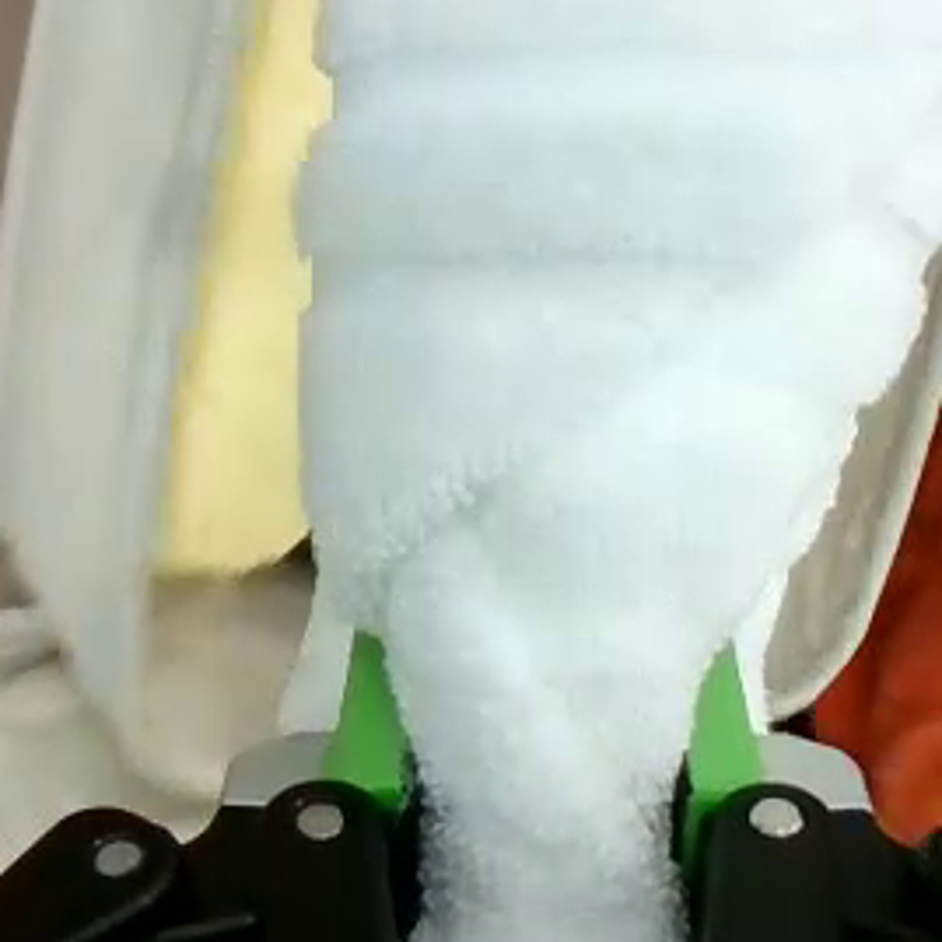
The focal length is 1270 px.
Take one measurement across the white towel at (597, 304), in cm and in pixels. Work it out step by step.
Physical span ≈ 5.7 cm
Edge pixels: (311, 248), (895, 364)
Apparent span = sqrt((895 - 311)^2 + (364 - 248)^2) = 595 px
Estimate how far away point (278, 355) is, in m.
0.270
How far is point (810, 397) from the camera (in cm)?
11.5
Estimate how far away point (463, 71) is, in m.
0.112
